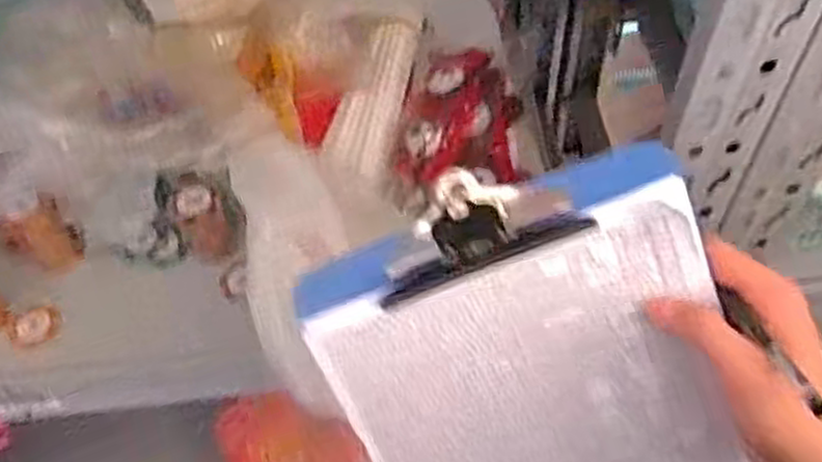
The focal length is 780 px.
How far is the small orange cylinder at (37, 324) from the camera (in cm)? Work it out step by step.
Opposite edges: (7, 325), (60, 325)
Actual size ~ 4.2 cm
Apparent size = 60 - 7 = 53 px
Distance from the camera = focal length * actual size / apparent size = 780 * 4.2 / 53 = 61.8 cm
